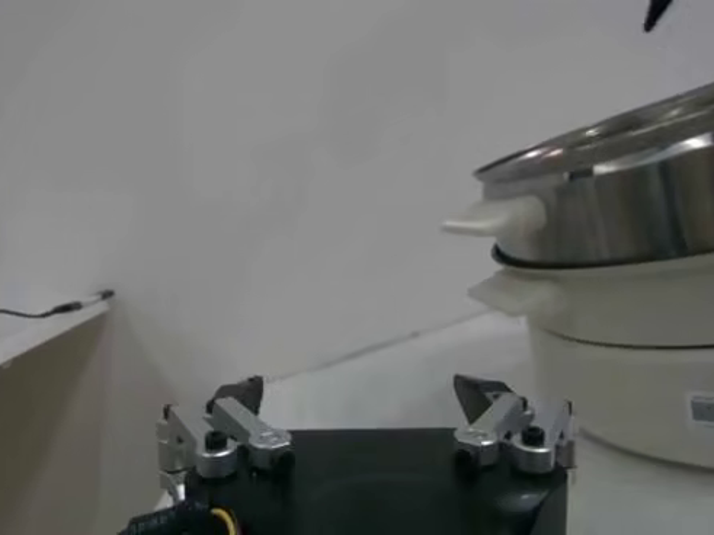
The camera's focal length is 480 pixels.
I'd like the distance from the camera to the spot at column 687, row 276. Give it in cm.
Answer: 27.3
If I'm looking through this camera, how far away is the spot at column 77, row 172 in cm?
Answer: 68.9
Is the spot at column 432, row 42 less than 50 cm away from where the picture was taken? Return a boolean.
Answer: False
Distance from camera: which is greater, the spot at column 387, row 439 or the spot at column 256, row 114?
Answer: spot at column 256, row 114
Could you work out the distance between the spot at column 77, row 172 and the spot at column 387, row 439 in cm?
Answer: 70.3
What's the 3D distance the spot at column 239, row 332 to the spot at column 432, row 42 in cm?
Answer: 50.3
Report the depth value at the spot at column 239, row 332. Give it in cm.
Answer: 73.1
